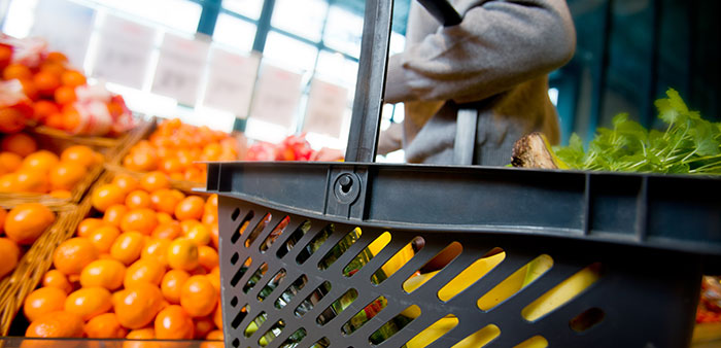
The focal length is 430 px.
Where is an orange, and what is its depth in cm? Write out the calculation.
Location: (56, 325)
Endpoints: (25, 332), (81, 323)
Span in the image = √((81 − 25)² + (332 − 323)²) = 57 px
Real span ≈ 6.8 cm
Depth = focal length × real span ÷ span in the image = 430 × 6.8 ÷ 57 = 51.3 cm
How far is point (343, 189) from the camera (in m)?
0.307
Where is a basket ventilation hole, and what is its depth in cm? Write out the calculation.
Location: (562, 292)
Endpoints: (523, 317), (601, 268)
Span in the image = √((601 − 523)² + (317 − 268)²) = 92 px
Real span ≈ 6.1 cm
Depth = focal length × real span ÷ span in the image = 430 × 6.1 ÷ 92 = 28.5 cm
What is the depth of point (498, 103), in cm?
75.6
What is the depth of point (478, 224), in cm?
26.8
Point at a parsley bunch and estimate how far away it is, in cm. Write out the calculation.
Location: (653, 144)
Endpoints: (556, 152), (719, 138)
Span in the image = √((719 − 556)² + (152 − 138)²) = 164 px
Real span ≈ 15.6 cm
Depth = focal length × real span ÷ span in the image = 430 × 15.6 ÷ 164 = 40.9 cm
